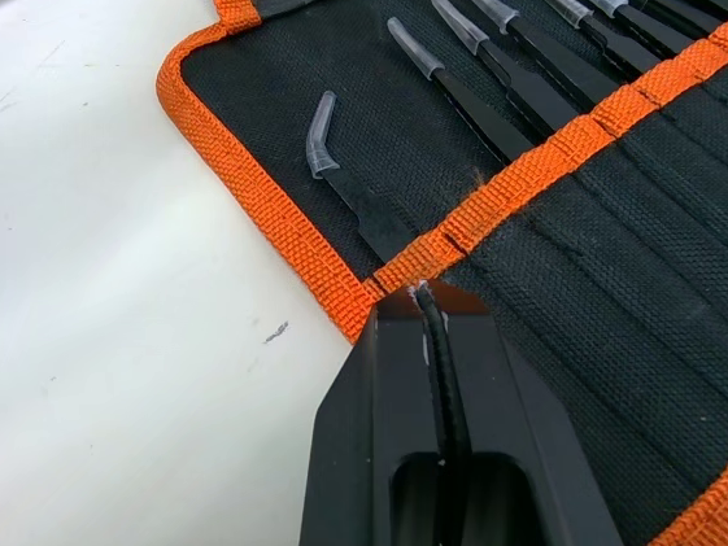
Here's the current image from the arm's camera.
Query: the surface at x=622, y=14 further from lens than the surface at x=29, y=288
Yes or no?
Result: Yes
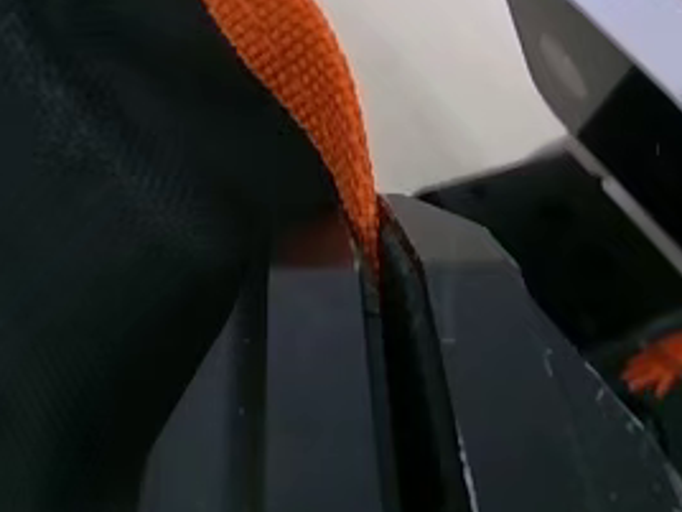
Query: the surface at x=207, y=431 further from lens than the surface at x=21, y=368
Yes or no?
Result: No
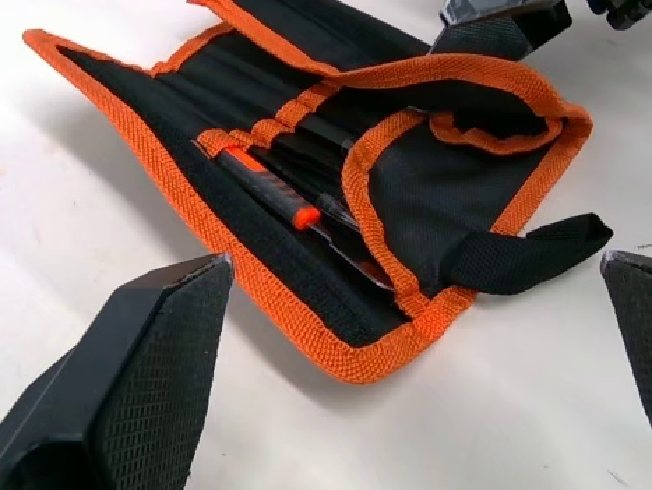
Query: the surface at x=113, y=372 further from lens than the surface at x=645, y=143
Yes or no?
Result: No
